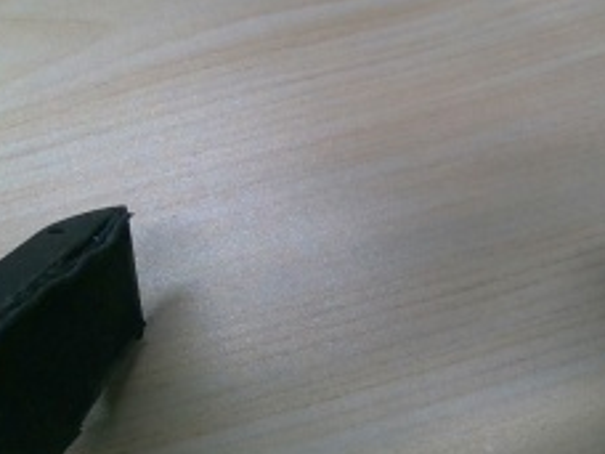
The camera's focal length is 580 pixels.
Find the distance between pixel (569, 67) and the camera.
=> Roughly 11.9 centimetres.
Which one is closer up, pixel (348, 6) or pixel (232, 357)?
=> Pixel (232, 357), by the look of it.
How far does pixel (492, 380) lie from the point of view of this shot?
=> The depth is 9.5 centimetres.
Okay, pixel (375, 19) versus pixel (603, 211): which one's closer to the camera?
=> Pixel (603, 211) is in front.
